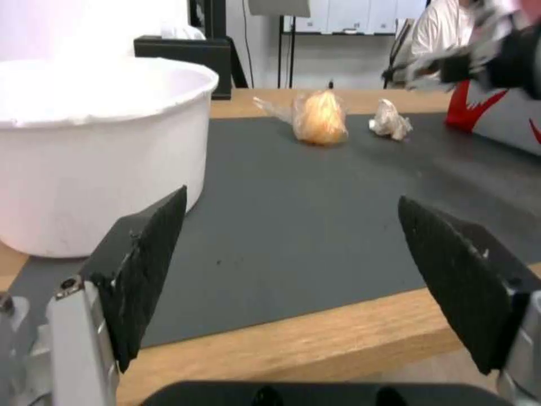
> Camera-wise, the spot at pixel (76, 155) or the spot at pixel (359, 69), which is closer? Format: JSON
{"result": "spot at pixel (76, 155)"}
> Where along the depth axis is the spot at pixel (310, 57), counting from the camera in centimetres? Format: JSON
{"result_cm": 294.1}
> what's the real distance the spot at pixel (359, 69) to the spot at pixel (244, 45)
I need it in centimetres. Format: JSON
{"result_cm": 133.5}
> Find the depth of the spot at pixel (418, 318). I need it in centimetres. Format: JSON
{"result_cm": 19.3}
